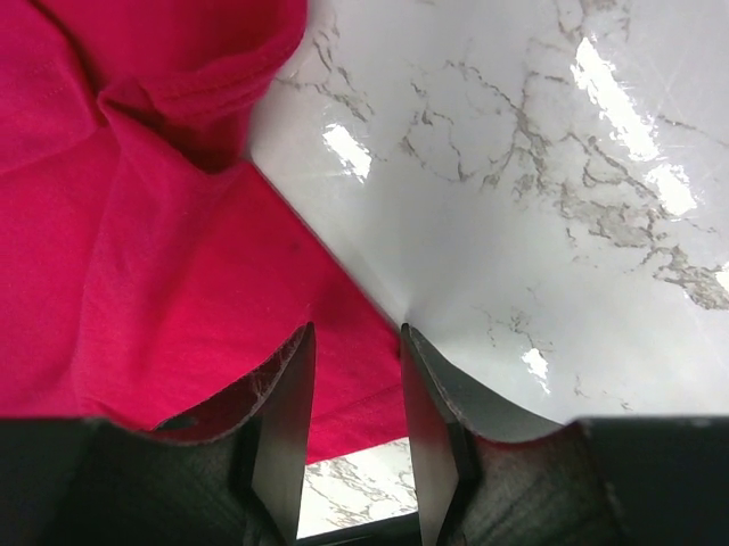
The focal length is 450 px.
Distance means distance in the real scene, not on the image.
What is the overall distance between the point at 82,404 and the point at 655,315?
0.235 m

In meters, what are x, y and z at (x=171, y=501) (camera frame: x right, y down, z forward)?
(-0.020, 0.024, 0.047)

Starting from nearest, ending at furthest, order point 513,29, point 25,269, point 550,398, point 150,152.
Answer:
point 513,29
point 150,152
point 550,398
point 25,269

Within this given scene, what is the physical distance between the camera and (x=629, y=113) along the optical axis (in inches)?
3.90

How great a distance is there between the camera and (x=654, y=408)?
0.464 feet

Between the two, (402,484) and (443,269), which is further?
(402,484)

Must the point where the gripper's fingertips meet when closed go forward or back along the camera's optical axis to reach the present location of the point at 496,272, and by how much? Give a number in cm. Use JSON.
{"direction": "back", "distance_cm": 1.9}

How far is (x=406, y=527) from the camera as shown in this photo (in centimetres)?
21.8

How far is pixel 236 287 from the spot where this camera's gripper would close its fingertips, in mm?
45

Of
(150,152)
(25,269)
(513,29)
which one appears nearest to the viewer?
(513,29)

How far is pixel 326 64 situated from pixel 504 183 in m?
0.054

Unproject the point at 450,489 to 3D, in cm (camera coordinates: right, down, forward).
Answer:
(1.3, 3.2, 6.6)

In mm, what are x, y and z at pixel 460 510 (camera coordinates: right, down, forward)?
(14, 35, 65)

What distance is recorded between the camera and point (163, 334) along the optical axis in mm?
174

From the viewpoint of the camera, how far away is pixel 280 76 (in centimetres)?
11.5

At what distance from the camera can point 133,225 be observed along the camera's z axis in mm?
142

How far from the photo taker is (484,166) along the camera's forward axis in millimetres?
114

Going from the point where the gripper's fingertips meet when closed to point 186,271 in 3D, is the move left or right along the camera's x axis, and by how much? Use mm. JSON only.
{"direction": "left", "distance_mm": 59}

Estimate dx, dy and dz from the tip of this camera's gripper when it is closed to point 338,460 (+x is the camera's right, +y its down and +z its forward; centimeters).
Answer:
(-0.9, 6.4, 5.2)

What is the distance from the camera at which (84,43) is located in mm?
119

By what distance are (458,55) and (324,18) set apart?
33 mm

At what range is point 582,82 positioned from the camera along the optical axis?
0.098m

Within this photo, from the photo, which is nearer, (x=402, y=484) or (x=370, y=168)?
(x=370, y=168)

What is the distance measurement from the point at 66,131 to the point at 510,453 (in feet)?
0.494

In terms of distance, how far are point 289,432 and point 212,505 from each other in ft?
0.134

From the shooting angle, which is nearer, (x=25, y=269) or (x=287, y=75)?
(x=287, y=75)

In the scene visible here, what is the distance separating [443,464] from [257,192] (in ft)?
0.306
